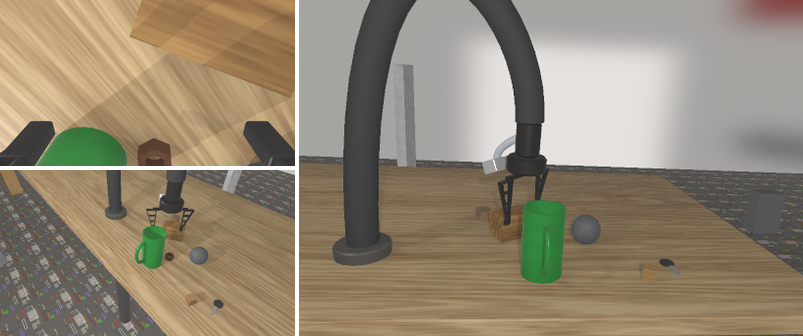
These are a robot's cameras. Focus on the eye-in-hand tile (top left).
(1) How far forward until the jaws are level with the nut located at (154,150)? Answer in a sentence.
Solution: The remaining forward travel before the fingers are even with the nut located at (154,150) is 0.05 meters.
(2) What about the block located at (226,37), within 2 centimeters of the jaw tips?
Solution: No
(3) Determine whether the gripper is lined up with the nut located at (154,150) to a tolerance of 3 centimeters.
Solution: No
